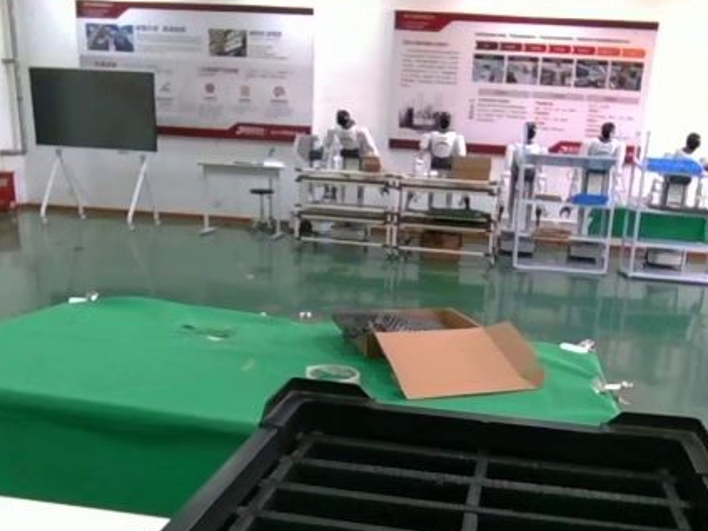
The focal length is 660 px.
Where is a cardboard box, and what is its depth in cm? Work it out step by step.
Position in the image: (465, 361)
Endpoints: (392, 366), (535, 355)
Apparent size = √((535 - 392)² + (366 - 355)²) = 143 px
Real size ≈ 26.4 cm
Distance from the camera = focal length · real size / apparent size = 660 · 26.4 / 143 = 121.8 cm
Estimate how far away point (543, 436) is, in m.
0.521
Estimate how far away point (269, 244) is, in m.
6.646
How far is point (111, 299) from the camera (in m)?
1.539
